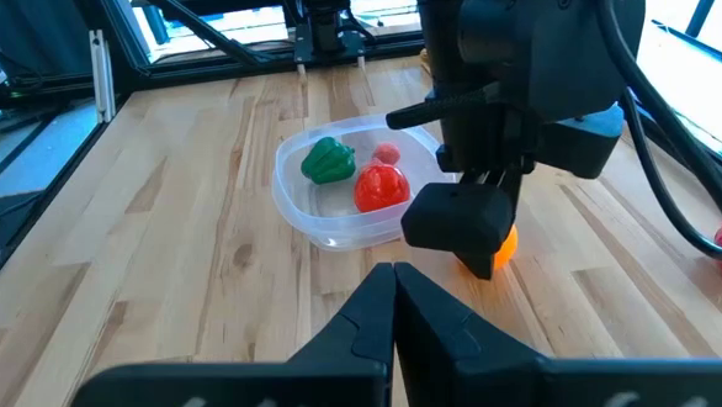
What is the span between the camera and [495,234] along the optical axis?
237 millimetres

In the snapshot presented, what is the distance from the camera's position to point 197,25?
668 millimetres

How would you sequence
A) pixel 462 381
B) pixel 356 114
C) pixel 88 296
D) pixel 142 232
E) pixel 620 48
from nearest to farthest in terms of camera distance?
pixel 462 381, pixel 620 48, pixel 88 296, pixel 142 232, pixel 356 114

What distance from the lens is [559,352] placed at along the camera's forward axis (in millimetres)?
286

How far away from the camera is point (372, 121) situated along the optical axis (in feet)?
1.534

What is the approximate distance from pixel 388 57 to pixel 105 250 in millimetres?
560

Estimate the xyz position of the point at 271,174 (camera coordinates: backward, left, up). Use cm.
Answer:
(-48.1, 10.8, 3.5)

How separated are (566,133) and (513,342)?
253mm

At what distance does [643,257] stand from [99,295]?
48.7cm

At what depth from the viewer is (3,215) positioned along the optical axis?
0.430 meters

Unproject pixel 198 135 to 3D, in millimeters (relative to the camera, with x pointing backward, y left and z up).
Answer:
(-568, 233, 98)

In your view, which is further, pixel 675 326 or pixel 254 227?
pixel 254 227

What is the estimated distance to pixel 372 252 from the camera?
1.229 ft

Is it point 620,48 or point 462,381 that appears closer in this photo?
point 462,381

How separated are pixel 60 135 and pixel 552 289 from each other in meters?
0.724

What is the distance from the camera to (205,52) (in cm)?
77.1

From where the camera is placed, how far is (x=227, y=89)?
2.246 ft

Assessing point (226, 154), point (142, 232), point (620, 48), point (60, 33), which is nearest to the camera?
point (620, 48)

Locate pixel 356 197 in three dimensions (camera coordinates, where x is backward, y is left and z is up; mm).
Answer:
(-414, 5, 6)

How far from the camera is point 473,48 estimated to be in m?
0.219

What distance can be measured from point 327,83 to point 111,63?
365 mm

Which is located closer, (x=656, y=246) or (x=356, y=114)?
(x=656, y=246)

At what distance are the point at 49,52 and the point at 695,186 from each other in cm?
308.1
